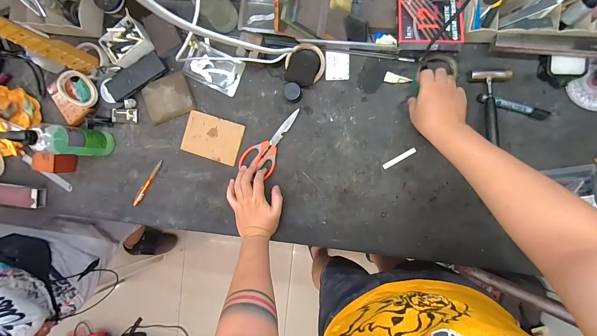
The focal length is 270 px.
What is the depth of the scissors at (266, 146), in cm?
65.4
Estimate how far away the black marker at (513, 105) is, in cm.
58.5
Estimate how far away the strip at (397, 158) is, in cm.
62.0
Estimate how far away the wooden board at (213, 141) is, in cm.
67.4
